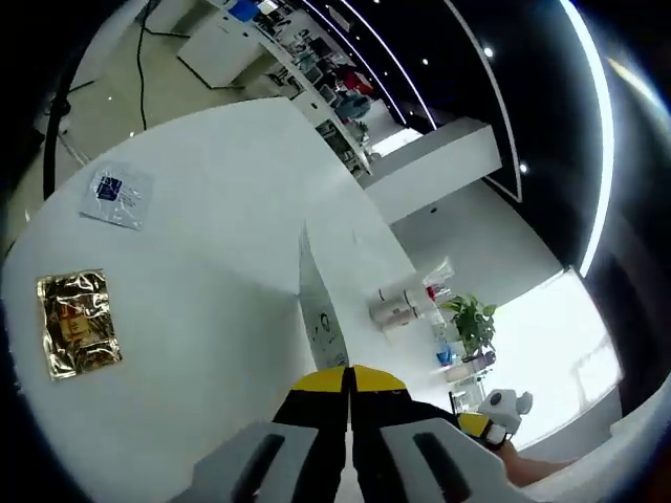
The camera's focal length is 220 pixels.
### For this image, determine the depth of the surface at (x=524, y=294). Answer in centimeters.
200.6 cm

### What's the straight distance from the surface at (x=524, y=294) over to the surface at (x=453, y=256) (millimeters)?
1179 mm

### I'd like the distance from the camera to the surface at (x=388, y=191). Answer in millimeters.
2695 mm

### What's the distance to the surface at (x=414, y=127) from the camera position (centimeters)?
481.8 cm

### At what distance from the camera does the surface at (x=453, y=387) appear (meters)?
0.975 m

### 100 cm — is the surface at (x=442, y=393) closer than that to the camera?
yes

